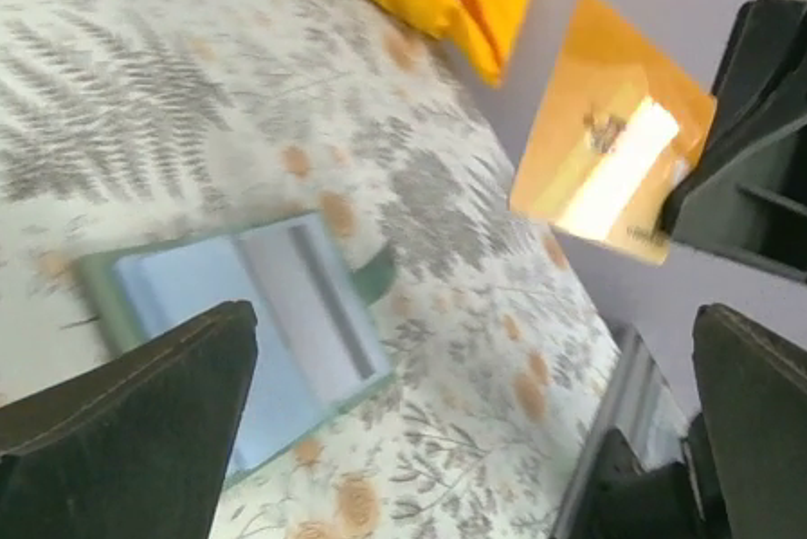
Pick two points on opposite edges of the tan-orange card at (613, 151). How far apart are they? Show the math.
True size: about 5.3 cm
Edge pixels: (583, 237), (651, 43)
Size in the image = sqrt((651 - 583)^2 + (237 - 43)^2) = 206 px
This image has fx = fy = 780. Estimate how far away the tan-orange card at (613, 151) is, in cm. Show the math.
Depth = focal length * true size / size in the image = 780 * 5.3 / 206 = 20.1 cm
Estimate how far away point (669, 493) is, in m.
0.520
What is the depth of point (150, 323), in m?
0.295
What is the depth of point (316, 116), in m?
0.496
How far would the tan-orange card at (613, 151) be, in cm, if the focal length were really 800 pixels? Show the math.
Depth = focal length * true size / size in the image = 800 * 5.3 / 206 = 20.6 cm
